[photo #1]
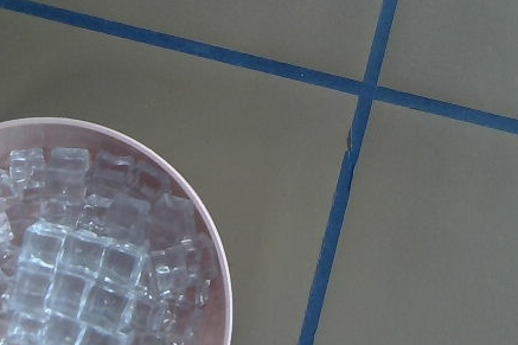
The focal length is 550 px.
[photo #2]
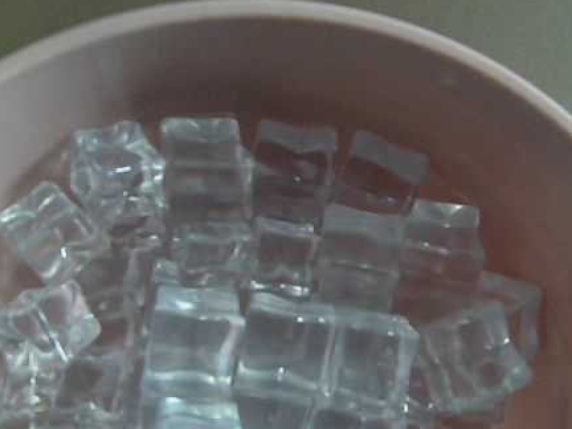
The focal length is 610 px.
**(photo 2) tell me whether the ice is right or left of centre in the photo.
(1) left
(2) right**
1

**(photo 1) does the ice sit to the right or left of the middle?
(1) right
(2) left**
2

